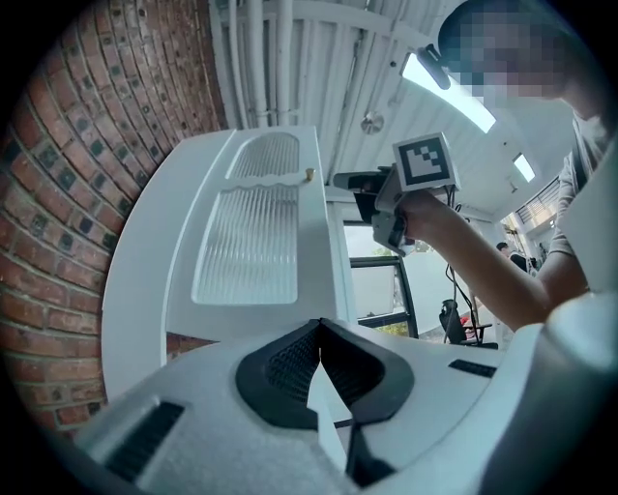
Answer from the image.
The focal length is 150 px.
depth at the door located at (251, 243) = 26 cm.
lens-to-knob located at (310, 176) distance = 31 cm.
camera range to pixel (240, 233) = 27 cm.
